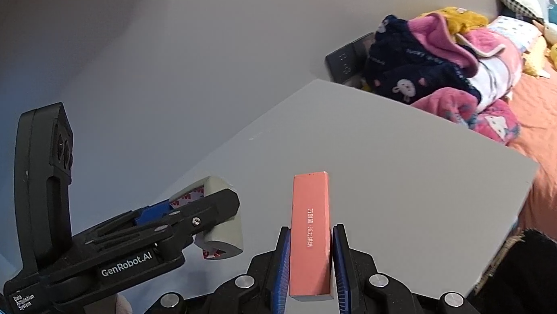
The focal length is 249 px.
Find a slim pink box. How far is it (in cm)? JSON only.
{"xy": [311, 224], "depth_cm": 11.7}
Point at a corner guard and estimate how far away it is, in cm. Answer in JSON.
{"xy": [224, 224], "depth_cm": 15.1}
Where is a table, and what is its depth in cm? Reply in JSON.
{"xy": [393, 151], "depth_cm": 32.0}
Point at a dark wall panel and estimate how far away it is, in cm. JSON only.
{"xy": [345, 58], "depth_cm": 57.2}
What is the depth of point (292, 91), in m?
0.544
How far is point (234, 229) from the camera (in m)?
0.155
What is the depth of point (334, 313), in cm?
20.9
